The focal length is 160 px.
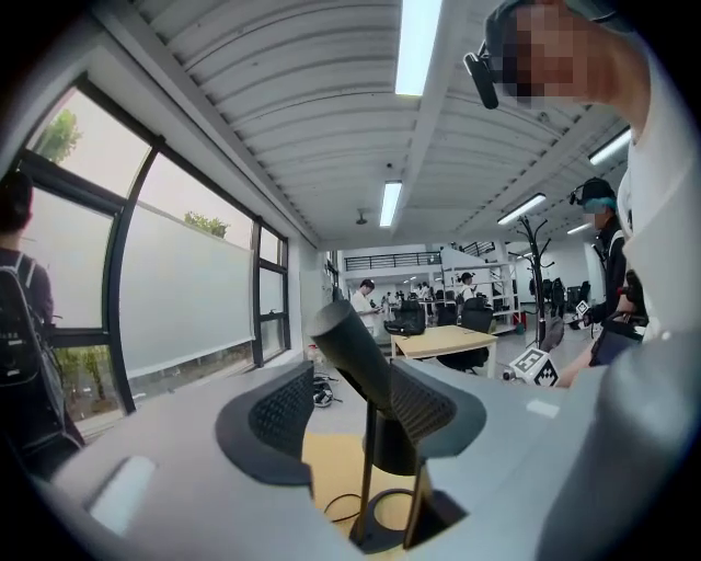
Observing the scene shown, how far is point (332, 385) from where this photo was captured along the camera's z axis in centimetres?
221.4

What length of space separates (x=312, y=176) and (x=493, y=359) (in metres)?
3.085

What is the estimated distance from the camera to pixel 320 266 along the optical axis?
4665mm

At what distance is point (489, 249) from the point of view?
4.190 metres

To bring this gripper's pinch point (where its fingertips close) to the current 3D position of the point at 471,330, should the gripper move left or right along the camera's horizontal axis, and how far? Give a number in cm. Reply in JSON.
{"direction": "right", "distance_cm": 151.9}

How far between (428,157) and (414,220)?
1.876m

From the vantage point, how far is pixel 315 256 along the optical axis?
4291 millimetres

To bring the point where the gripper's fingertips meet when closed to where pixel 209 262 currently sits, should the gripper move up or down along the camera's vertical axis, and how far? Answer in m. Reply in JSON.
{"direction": "up", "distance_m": 0.233}

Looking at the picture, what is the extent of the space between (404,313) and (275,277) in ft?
7.484

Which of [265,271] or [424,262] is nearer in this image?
[265,271]

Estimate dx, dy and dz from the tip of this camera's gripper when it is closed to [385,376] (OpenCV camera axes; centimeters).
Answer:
(2.4, 3.6, 2.8)

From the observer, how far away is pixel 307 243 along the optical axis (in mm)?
3698

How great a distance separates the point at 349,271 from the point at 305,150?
3.683m

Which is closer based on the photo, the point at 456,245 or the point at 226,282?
the point at 226,282

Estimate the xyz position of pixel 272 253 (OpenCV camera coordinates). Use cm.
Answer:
(-144.8, -47.7, 288.5)

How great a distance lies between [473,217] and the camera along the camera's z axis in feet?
10.407

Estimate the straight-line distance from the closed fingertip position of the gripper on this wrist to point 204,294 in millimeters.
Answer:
1932

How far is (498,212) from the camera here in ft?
8.409

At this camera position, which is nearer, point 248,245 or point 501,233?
point 248,245

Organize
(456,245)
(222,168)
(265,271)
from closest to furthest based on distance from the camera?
(222,168) < (265,271) < (456,245)

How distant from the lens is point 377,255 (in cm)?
488.7

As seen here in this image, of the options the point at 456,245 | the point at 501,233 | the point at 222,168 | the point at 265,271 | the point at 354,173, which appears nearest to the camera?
the point at 222,168

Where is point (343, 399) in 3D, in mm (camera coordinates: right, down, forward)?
(-87, 1528, 1830)

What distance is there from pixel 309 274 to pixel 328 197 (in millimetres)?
1408

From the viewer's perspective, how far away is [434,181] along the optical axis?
2.131 metres

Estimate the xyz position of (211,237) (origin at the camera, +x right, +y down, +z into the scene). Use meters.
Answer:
(-1.502, -0.458, 1.463)

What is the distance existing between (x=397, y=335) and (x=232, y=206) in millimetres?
2740
